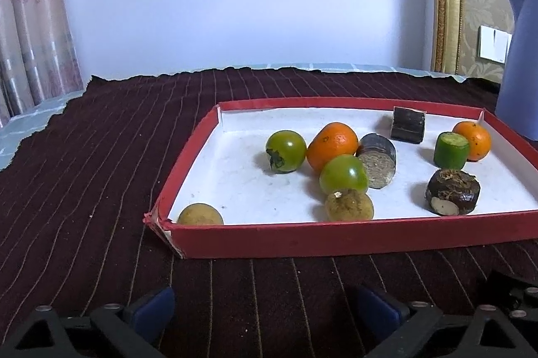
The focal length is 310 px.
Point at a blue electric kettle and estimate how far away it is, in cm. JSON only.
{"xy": [523, 103], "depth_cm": 31.1}
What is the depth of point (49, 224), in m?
0.22
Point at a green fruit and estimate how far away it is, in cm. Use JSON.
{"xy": [286, 147], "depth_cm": 23.9}
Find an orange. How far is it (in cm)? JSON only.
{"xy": [335, 139], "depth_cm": 22.4}
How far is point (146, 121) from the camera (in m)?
0.39
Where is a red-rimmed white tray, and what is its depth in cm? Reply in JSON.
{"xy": [272, 215], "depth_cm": 21.5}
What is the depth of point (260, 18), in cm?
77.8
